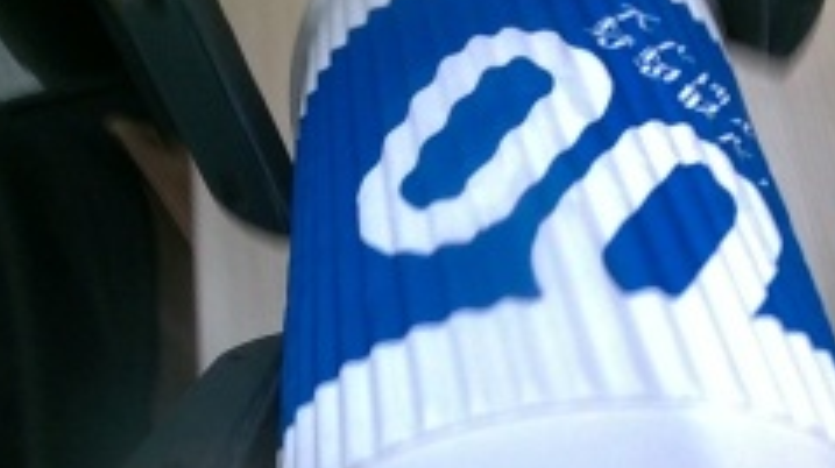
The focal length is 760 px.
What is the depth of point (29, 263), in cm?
25.8
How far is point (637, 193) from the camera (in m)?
0.063
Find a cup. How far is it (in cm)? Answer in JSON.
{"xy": [553, 302], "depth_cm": 5.8}
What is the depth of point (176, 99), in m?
0.101
